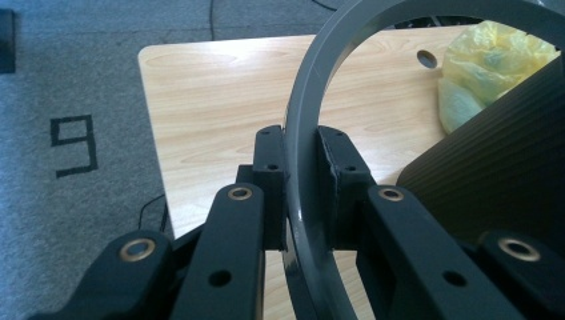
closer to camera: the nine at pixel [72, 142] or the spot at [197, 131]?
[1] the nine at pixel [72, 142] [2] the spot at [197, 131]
[2] the spot at [197, 131]
